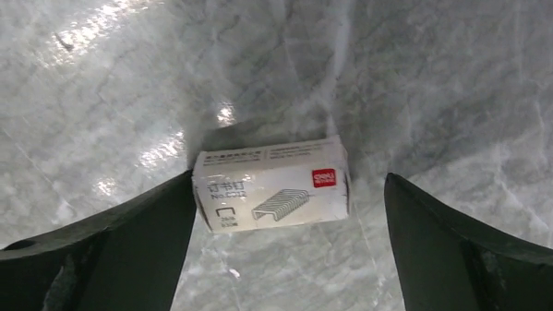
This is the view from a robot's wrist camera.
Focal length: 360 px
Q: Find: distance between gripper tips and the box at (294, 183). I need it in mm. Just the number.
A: 18
